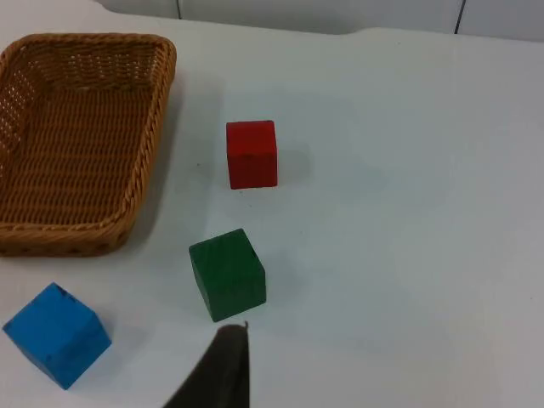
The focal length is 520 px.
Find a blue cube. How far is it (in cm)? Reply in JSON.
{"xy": [57, 333], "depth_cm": 38.0}
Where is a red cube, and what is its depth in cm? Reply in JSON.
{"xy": [251, 154], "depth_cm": 49.7}
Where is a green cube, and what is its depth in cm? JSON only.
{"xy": [227, 274], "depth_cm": 40.9}
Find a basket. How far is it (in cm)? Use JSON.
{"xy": [144, 169], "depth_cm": 46.4}
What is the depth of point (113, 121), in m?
0.591
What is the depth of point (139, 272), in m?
0.472
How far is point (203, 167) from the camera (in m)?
0.556
